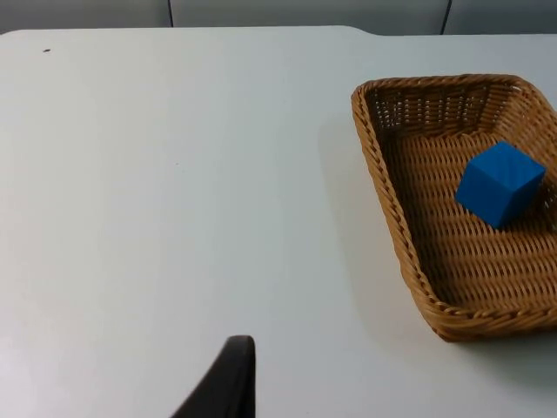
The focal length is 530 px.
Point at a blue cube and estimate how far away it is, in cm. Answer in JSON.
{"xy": [500, 184], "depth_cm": 46.7}
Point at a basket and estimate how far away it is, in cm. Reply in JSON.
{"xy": [383, 200], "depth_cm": 45.5}
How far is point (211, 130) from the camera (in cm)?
60.4
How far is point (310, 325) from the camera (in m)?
0.44
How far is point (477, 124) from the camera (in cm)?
59.0
